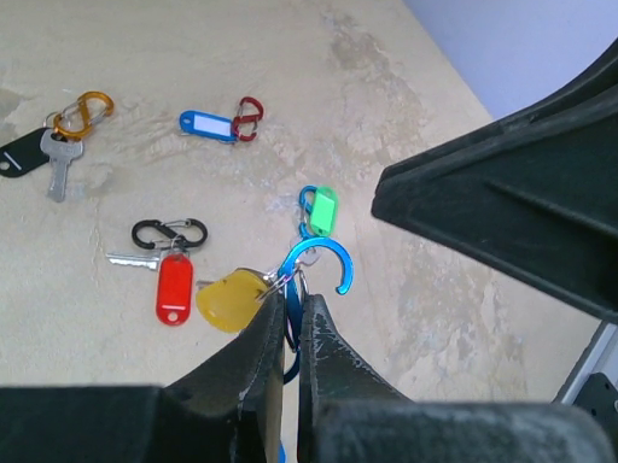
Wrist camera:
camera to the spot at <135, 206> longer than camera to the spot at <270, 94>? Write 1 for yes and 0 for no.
0
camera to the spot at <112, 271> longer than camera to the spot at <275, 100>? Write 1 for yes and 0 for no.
0
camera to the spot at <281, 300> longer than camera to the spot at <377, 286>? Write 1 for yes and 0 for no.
0
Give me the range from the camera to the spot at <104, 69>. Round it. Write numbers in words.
Thirty-six centimetres.
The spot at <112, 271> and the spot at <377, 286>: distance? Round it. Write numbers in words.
Twenty-one centimetres.
